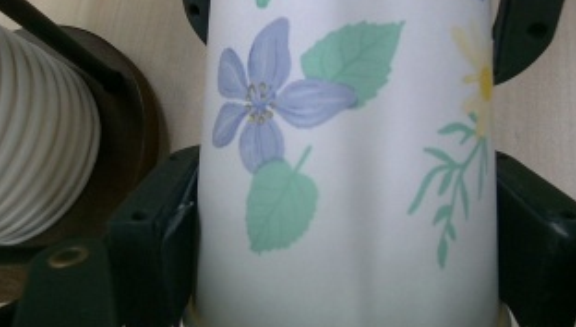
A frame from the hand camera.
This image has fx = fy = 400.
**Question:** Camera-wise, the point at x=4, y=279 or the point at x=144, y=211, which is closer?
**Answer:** The point at x=144, y=211

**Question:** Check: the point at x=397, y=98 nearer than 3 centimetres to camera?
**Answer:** No

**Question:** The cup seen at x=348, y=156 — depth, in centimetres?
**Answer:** 5.3 centimetres

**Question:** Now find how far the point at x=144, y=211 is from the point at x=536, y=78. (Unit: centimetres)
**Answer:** 13.7 centimetres

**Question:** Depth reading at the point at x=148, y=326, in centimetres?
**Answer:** 6.7 centimetres

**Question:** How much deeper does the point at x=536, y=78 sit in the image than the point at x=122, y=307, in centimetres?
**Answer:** 7.0 centimetres

